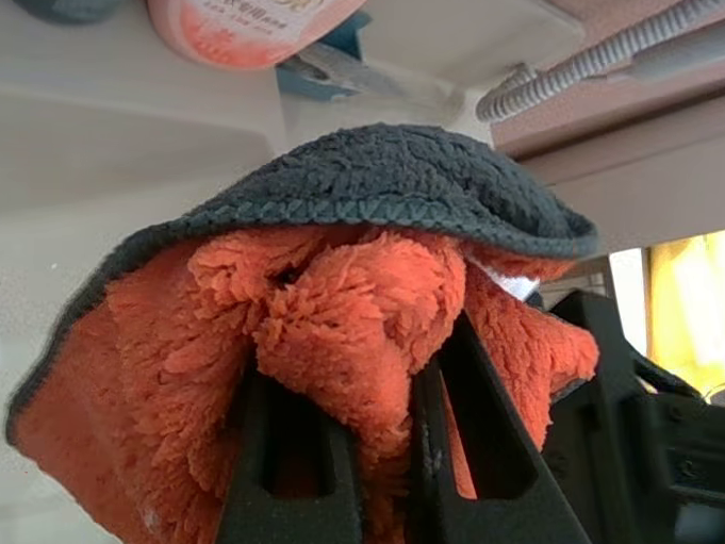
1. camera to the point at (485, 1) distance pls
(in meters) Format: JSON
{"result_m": 0.598}
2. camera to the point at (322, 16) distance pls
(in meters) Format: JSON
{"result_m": 0.394}
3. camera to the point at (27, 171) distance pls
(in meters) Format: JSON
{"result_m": 0.399}
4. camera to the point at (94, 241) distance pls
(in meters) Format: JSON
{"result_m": 0.455}
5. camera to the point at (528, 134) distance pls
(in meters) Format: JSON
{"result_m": 1.041}
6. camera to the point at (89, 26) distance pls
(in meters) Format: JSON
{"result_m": 0.376}
